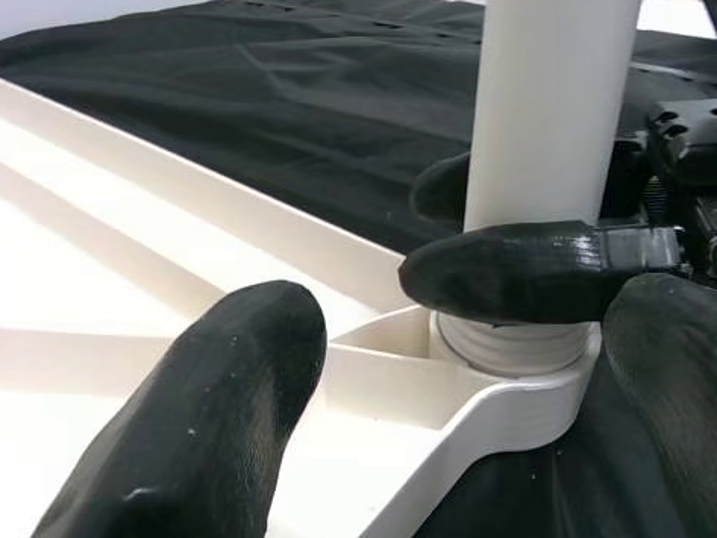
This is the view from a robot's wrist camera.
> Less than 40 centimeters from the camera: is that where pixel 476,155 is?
Yep.
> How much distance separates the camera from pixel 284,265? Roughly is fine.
24 centimeters.
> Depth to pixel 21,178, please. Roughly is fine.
29 centimeters.
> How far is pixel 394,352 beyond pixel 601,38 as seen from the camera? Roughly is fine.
6 centimeters.
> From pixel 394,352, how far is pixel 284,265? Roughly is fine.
7 centimeters.
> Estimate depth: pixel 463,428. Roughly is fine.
15 centimeters.
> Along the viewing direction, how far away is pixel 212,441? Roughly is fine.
6 centimeters.
